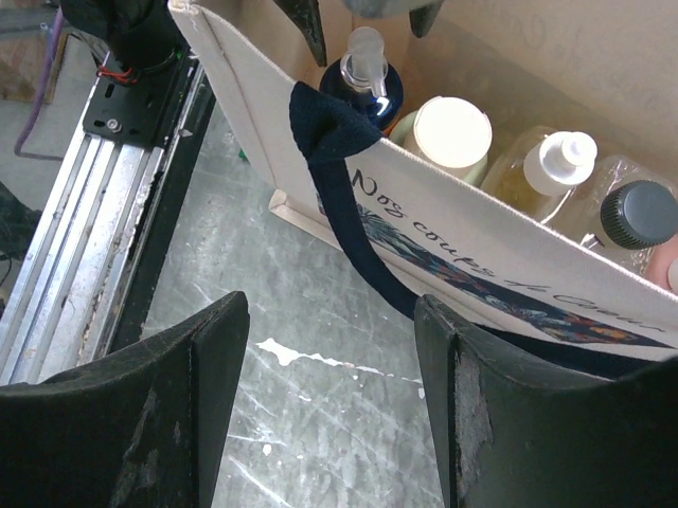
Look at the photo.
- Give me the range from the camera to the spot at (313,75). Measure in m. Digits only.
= 0.278
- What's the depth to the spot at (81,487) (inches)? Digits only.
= 2.3
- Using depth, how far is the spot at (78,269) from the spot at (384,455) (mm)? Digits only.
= 321
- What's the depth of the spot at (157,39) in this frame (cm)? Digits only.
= 37.1
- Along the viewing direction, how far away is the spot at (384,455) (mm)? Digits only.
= 357
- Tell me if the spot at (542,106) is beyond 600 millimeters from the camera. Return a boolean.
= False
